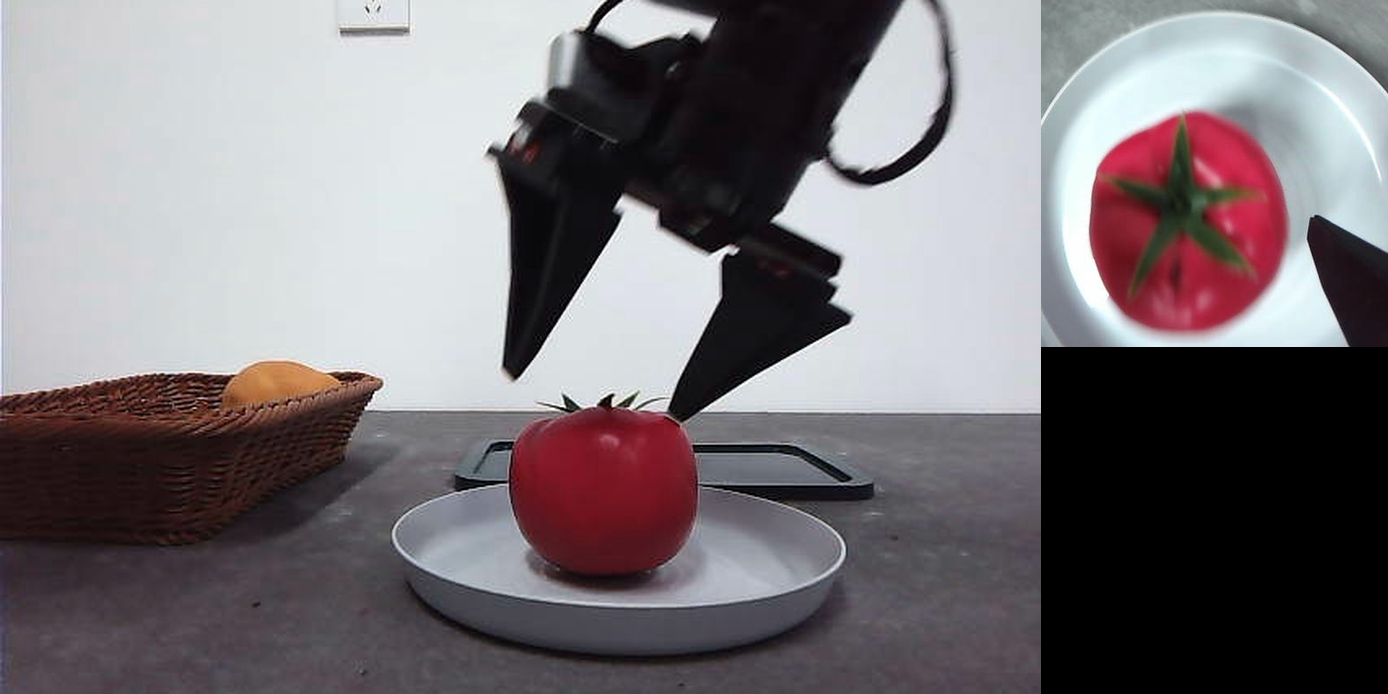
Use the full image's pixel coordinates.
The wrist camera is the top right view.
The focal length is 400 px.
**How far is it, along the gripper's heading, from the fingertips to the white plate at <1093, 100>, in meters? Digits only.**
0.094

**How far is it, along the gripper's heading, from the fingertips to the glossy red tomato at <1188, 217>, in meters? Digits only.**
0.011

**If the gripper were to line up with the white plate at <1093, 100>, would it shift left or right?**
left

